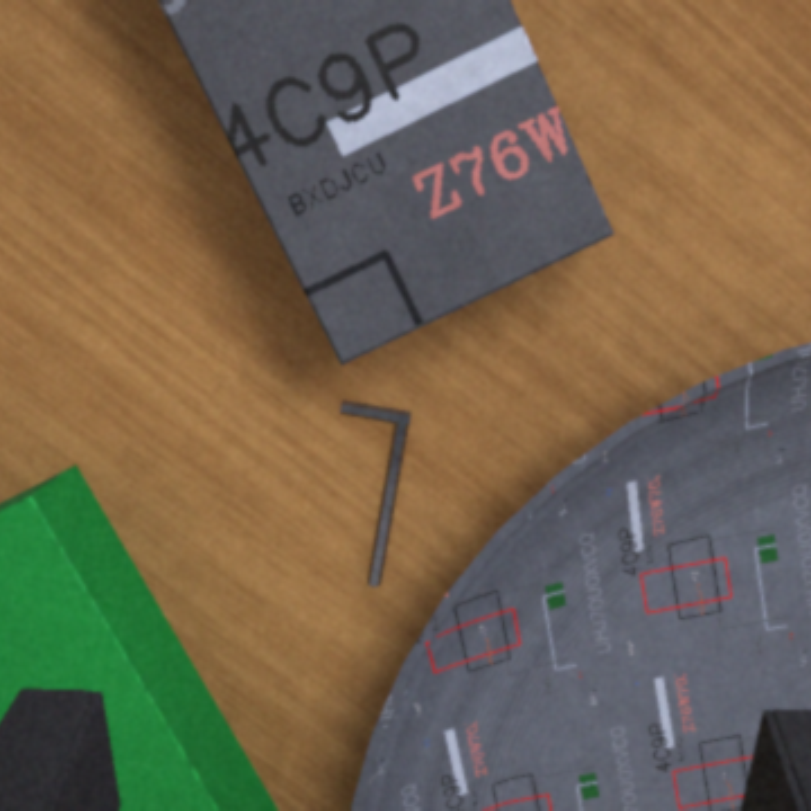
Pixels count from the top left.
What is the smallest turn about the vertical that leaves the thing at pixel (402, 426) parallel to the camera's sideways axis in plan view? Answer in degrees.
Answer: 80
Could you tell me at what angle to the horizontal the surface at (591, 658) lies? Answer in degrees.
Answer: 0
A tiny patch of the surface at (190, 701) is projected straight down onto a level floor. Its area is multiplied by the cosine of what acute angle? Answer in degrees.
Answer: 90
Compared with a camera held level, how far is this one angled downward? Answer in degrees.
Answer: 80
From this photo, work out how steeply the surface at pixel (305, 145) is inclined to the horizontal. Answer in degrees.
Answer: 0
